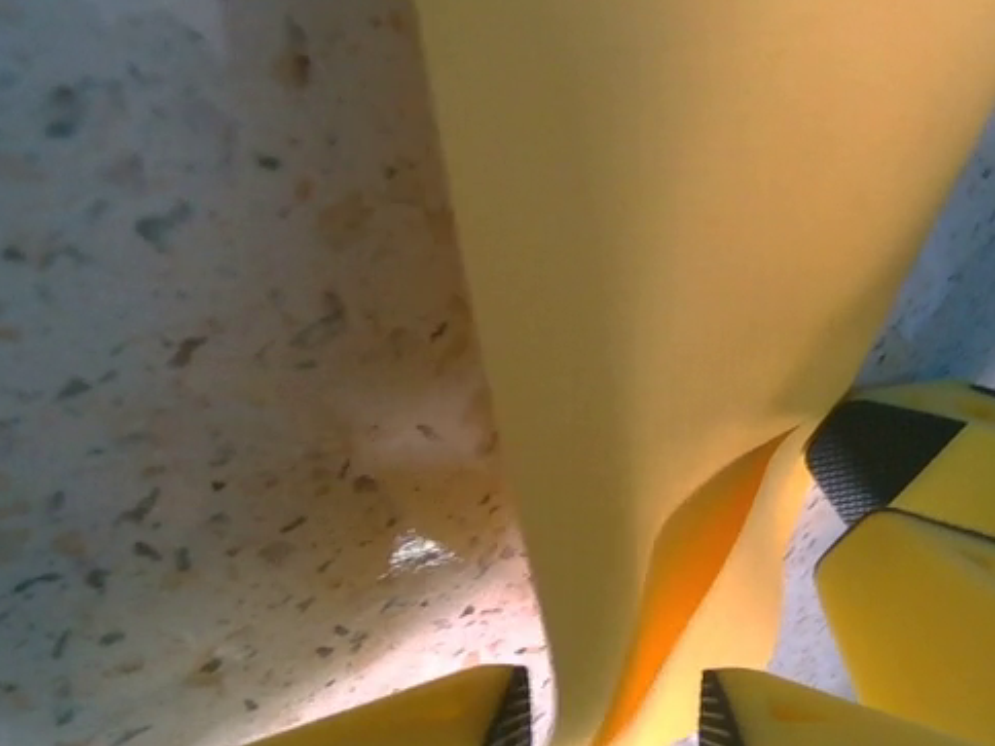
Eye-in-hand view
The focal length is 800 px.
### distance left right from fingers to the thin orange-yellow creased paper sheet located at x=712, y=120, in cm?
0.8 cm right.

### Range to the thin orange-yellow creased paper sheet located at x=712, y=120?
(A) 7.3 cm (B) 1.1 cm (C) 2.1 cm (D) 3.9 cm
A

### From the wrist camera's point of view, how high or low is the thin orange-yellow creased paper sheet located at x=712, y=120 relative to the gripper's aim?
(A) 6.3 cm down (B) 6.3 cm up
B

